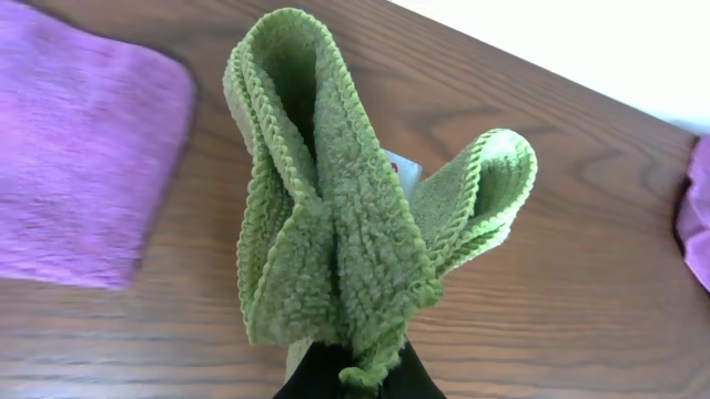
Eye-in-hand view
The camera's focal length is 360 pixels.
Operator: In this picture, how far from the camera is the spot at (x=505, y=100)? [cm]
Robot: 34.6cm.
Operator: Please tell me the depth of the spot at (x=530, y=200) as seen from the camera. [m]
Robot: 0.343m.
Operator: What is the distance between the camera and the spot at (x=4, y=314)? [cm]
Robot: 16.9cm.
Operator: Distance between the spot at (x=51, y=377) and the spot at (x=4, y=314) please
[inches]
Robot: 1.5in.
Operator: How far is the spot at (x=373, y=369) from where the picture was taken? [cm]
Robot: 6.4cm.
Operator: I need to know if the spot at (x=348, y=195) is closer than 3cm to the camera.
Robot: No.
